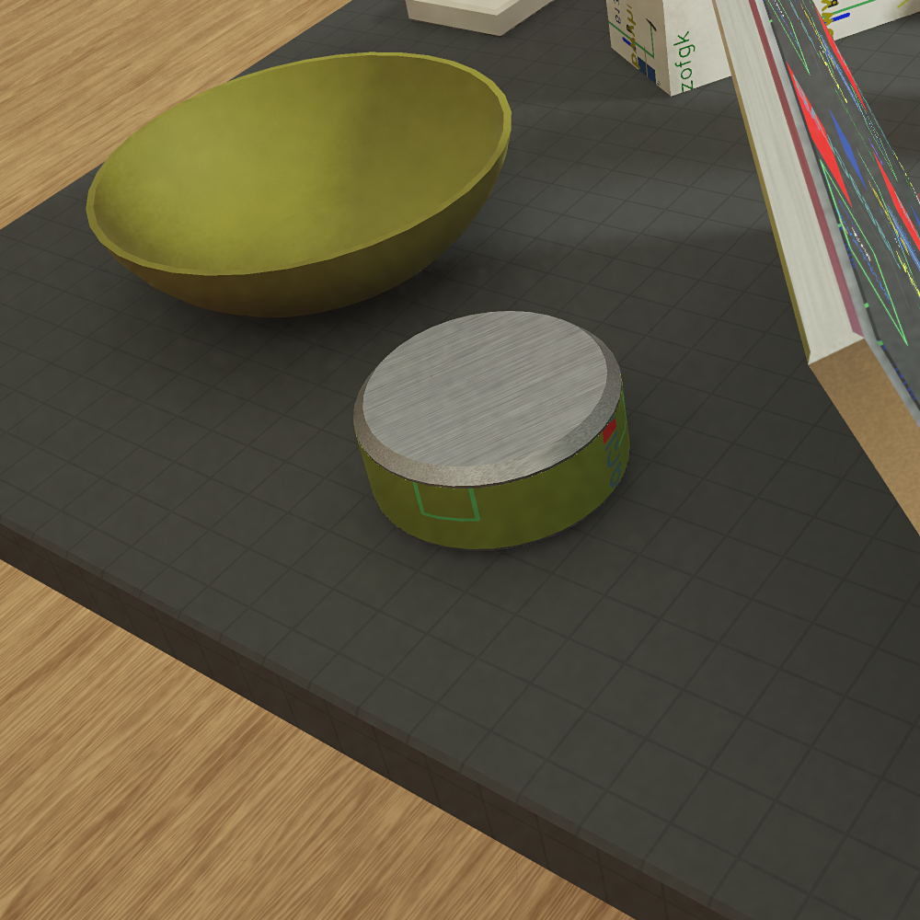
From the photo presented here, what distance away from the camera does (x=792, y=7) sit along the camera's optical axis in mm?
344

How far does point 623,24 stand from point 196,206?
0.717 feet

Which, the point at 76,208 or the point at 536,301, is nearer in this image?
the point at 536,301

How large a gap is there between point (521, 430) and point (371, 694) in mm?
89

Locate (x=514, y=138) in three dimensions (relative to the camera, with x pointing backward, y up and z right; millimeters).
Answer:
(-618, 144, 25)

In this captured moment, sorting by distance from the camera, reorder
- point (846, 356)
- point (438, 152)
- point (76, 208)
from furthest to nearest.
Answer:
point (76, 208)
point (438, 152)
point (846, 356)

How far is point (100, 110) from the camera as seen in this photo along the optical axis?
2.608 metres

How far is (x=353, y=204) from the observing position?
59.0 cm

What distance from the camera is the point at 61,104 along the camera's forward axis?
8.738ft

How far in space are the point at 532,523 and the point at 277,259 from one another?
21.0 centimetres

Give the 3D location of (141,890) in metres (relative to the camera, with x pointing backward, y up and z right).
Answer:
(-1.276, -0.398, -0.295)

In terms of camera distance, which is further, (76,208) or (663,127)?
(76,208)

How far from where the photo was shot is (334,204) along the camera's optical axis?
1.947 feet

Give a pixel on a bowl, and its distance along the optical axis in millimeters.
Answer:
[304, 182], 604 millimeters

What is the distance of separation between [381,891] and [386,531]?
0.873 meters

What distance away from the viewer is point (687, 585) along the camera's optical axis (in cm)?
39.8

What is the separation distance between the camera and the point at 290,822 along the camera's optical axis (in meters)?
1.304

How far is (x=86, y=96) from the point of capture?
8.765ft
